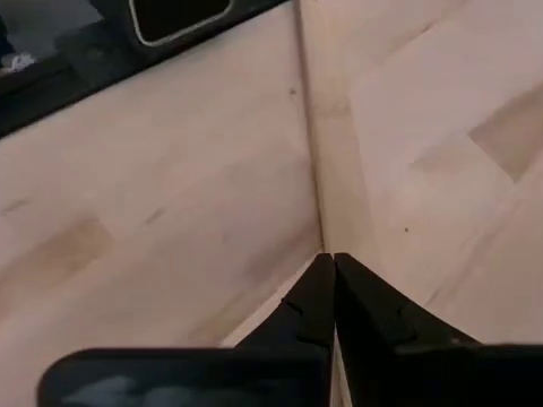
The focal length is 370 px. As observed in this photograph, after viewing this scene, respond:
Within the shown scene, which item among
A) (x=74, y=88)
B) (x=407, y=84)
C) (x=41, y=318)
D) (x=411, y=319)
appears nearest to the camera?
(x=411, y=319)

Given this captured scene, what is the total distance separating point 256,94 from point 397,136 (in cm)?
6.4

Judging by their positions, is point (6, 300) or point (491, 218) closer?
point (6, 300)

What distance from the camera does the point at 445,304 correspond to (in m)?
0.13

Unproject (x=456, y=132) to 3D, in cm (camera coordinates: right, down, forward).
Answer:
(8.6, -3.3, 16.3)

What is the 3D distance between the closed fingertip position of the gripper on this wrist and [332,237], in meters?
0.02

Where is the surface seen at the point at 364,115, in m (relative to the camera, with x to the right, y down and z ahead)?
(0.041, -0.039, 0.158)

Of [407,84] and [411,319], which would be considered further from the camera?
[407,84]

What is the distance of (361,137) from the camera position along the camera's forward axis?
153 mm

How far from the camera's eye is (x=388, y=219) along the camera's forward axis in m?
0.14

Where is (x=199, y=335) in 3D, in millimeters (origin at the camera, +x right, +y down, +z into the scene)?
(-22, 40, 113)

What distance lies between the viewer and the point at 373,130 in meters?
0.15

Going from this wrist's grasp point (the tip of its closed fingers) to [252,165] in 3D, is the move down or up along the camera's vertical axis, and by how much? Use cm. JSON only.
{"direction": "up", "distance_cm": 3.3}

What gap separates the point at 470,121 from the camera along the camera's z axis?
6.59 inches

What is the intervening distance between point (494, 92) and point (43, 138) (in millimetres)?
202

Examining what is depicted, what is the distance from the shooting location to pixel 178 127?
0.460 ft

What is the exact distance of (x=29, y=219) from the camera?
4.68 inches

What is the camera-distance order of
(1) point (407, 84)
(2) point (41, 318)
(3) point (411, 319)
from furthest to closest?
(1) point (407, 84) > (2) point (41, 318) > (3) point (411, 319)

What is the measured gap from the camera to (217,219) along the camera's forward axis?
0.13m

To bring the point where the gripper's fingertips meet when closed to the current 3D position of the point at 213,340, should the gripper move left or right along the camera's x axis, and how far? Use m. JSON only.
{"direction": "left", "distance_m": 0.037}

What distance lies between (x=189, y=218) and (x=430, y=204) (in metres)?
0.10

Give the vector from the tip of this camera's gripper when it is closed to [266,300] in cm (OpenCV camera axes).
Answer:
(-2.1, 1.3, 1.2)

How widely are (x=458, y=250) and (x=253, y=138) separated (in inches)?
3.62

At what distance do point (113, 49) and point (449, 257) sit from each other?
0.501ft

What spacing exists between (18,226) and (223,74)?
0.09 meters

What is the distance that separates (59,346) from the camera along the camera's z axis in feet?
0.35

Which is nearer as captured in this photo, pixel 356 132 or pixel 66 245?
pixel 66 245
